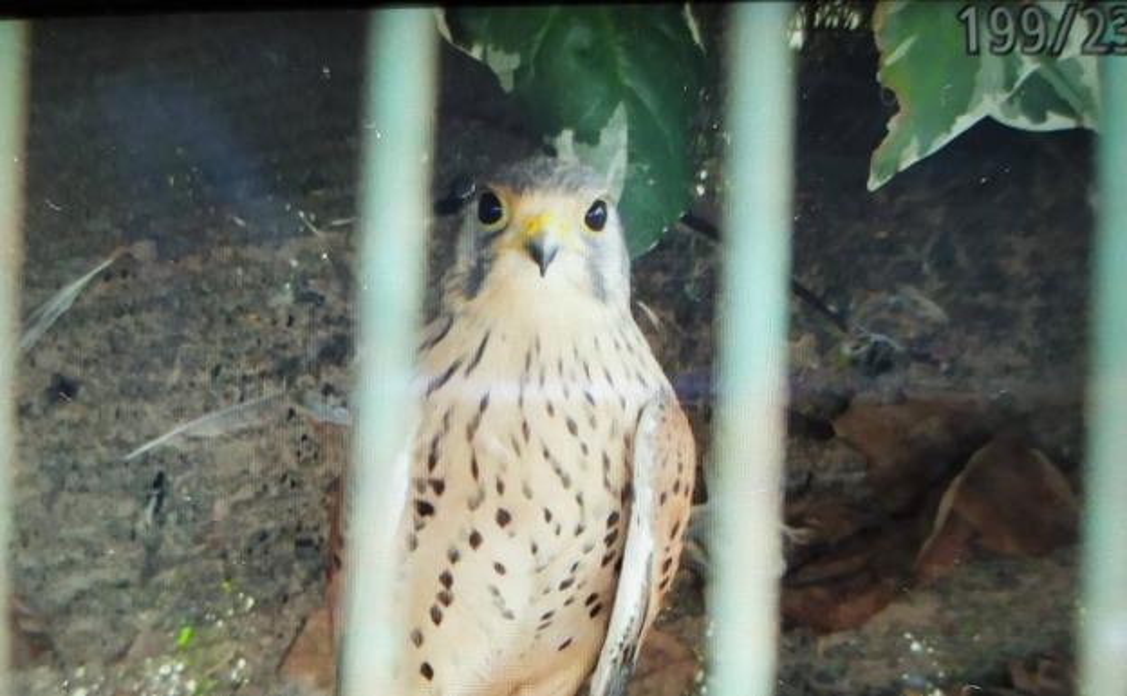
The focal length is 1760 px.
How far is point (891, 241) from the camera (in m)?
0.525
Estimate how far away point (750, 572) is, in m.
0.519
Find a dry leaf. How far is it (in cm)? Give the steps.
Pixel: (1001, 508)
Edge pixels: (916, 563), (1062, 474)
Span in the image = sqrt((1062 - 916)**2 + (563 - 474)**2) = 171 px
True span ~ 5.0 cm
Depth = focal length * true span / span in the image = 1760 * 5.0 / 171 = 51.5 cm
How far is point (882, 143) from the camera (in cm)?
52.6
